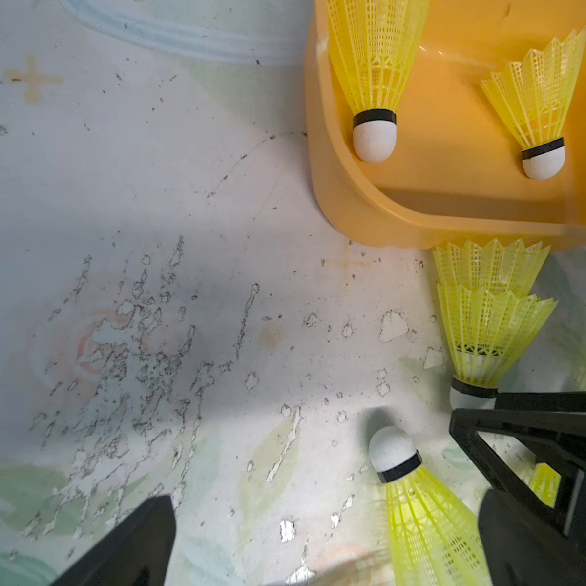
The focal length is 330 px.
> For horizontal centring in the photo, must the shallow yellow-orange plastic storage box seen at (451, 188) travel left or right?
Left
> Move the neon yellow-green shuttlecock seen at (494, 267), not the camera: which way, horizontally, gets it centred in the image?
Left
